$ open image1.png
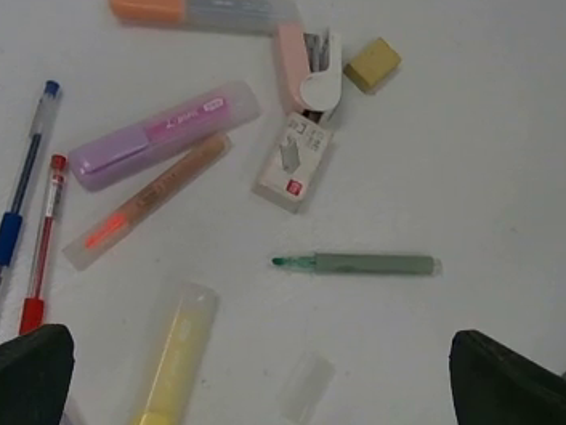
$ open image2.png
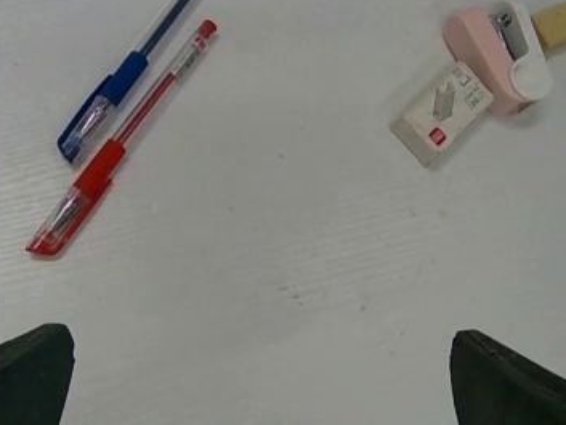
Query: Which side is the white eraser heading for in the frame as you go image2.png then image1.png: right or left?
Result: left
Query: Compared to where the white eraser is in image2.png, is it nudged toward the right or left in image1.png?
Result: left
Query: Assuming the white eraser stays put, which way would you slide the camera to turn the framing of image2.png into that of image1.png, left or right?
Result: right
